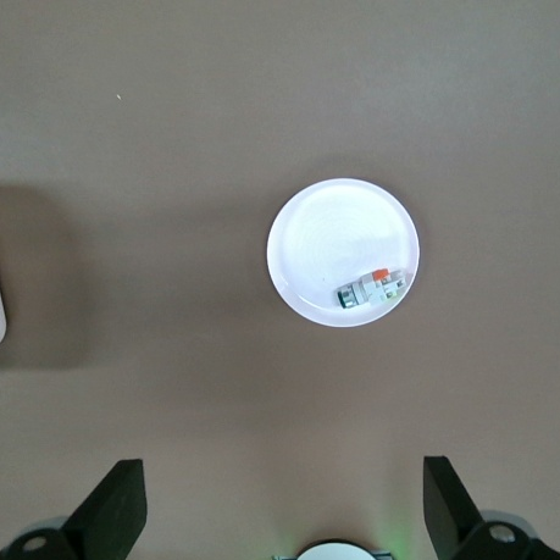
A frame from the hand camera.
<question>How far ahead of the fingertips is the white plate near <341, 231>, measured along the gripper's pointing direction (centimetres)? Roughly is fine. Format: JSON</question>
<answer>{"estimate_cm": 43}</answer>
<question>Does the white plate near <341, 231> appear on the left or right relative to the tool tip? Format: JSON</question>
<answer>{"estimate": "right"}</answer>
